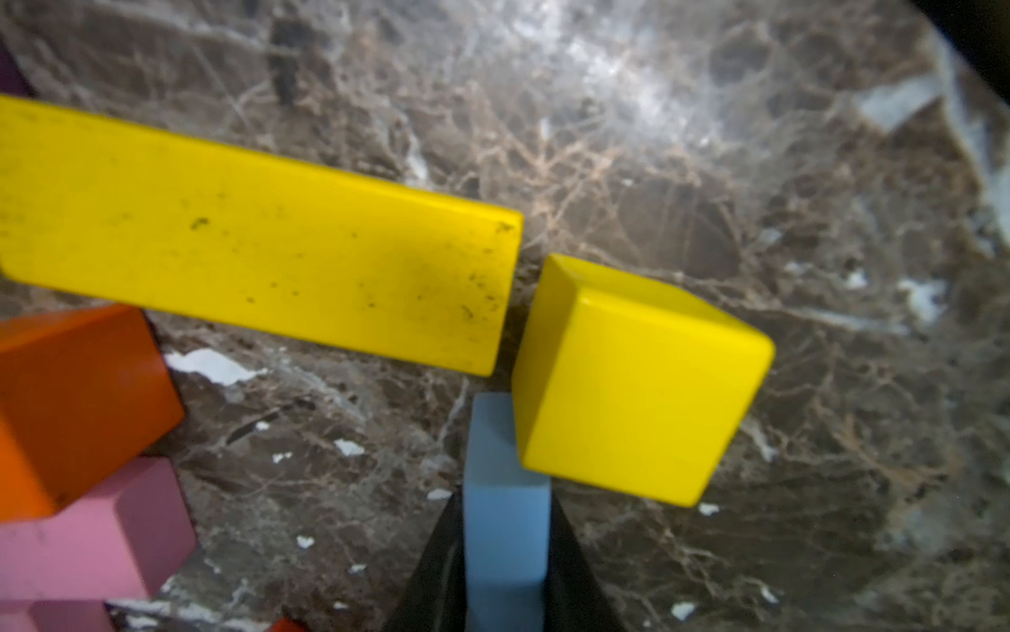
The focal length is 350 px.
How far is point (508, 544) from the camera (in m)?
0.06
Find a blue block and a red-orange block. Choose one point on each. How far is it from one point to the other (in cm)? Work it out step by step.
Blue block: at (506, 494), depth ~ 6.1 cm
Red-orange block: at (89, 402), depth ~ 6.7 cm
Offset in the image plane ~ 8.0 cm
Depth offset = 6.7 - 6.1 = 0.6 cm
Total distance = sqrt(offset in the image plane**2 + depth offset**2) = sqrt(8.0**2 + 0.6**2) = 8.0 cm
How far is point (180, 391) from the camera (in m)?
0.09
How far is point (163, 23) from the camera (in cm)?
6.5
